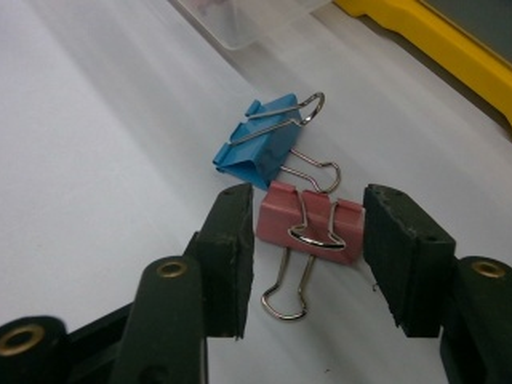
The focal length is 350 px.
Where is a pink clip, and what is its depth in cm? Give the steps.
Pixel: (322, 232)
Endpoints: (304, 251), (320, 194)
Size in pixels = √((320 − 304)² + (251 − 194)²) = 59 px
Real size ≈ 2.4 cm
Distance from the camera = focal length × real size / size in pixels = 350 × 2.4 / 59 = 14.2 cm
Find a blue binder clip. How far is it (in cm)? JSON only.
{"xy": [250, 157], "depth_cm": 14.4}
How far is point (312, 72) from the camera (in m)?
0.196
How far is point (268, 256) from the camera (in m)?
0.145
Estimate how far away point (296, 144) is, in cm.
17.2
